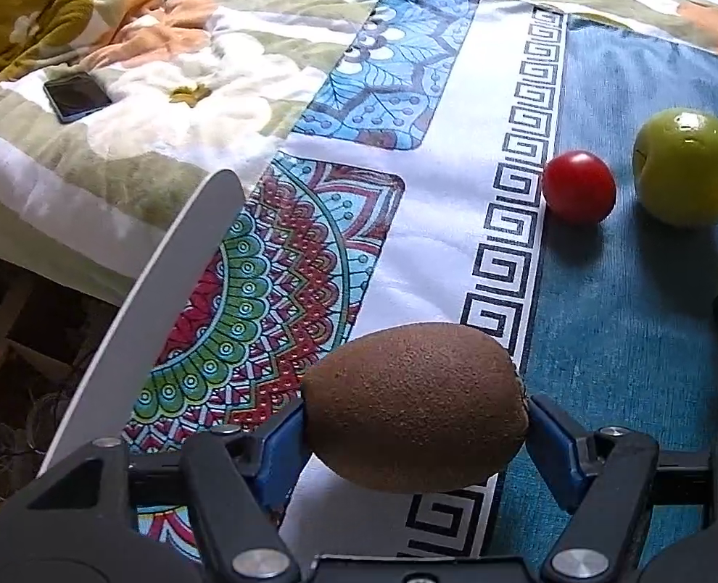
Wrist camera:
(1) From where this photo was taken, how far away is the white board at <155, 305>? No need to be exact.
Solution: Maybe 7 inches.
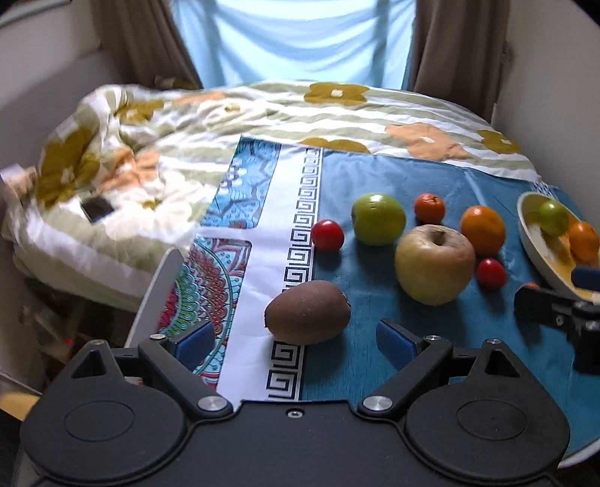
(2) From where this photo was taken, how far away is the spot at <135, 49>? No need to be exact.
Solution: Maybe 42 inches.
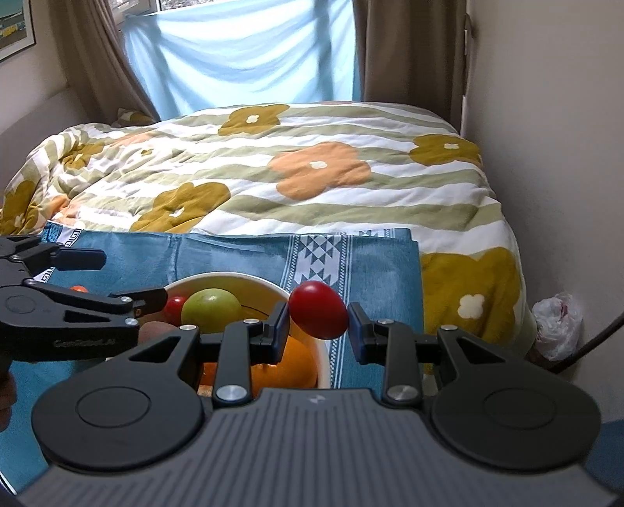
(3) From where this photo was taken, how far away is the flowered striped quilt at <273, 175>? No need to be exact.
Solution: Maybe 30 inches.
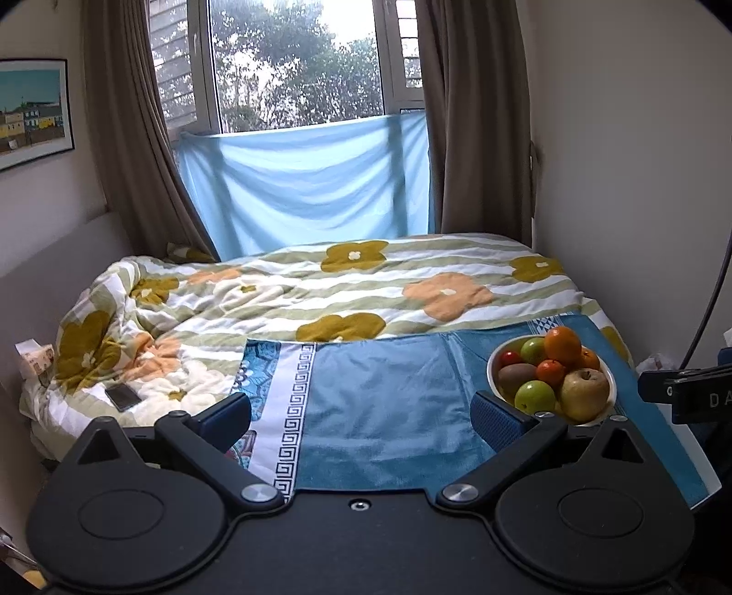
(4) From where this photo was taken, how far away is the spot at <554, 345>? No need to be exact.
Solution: Maybe 16 inches.
